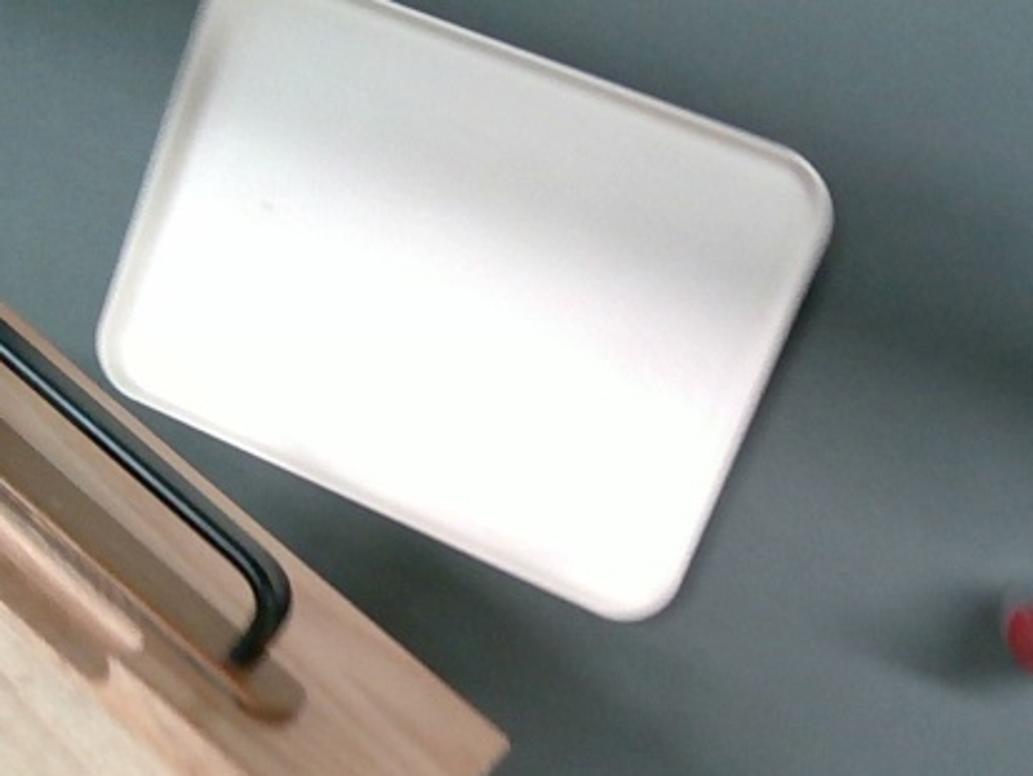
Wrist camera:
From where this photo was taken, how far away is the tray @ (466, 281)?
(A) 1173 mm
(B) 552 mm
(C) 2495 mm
(B)
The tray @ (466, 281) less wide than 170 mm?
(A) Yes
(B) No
(B)
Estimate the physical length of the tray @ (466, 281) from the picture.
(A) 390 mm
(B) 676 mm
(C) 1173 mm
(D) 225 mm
(A)
